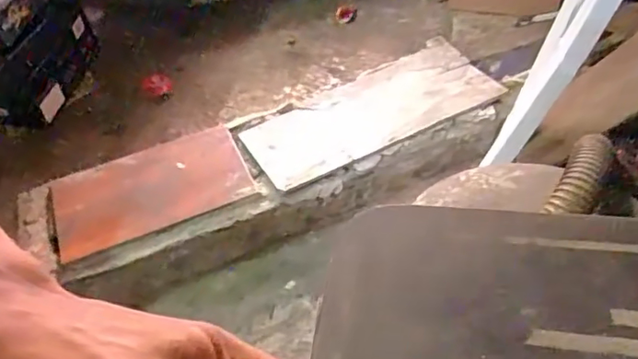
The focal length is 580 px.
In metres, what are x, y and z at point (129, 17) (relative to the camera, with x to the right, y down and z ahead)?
(-0.570, -0.486, 1.731)

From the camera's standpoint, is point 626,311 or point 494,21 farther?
point 494,21

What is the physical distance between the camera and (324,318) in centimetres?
28.0

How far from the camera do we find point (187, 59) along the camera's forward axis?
64.57 inches

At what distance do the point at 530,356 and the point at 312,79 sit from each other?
4.791 ft

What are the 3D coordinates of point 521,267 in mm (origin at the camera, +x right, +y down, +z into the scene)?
(99, 43, 282)

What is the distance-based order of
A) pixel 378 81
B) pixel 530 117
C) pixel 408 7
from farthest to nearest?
pixel 408 7 → pixel 378 81 → pixel 530 117

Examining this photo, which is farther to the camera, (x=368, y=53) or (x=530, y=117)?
(x=368, y=53)

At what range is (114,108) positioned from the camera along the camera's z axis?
1642 mm

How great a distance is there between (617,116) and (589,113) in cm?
5.1

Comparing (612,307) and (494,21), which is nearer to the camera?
(612,307)

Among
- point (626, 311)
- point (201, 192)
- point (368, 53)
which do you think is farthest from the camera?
point (368, 53)

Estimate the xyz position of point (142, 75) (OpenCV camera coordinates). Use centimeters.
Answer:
(-50.4, -29.8, 164.3)

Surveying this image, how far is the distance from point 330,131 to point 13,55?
86.2 centimetres

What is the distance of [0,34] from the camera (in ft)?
4.777

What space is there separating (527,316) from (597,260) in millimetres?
47

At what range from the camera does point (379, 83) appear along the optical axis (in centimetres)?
138.2

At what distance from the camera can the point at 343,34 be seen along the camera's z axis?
1722mm

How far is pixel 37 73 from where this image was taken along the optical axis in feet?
5.017

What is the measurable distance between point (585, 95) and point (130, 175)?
0.967 m

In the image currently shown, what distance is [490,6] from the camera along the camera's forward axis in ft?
5.826

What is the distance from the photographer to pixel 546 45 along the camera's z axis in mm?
1226

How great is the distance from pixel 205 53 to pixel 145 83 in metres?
0.193
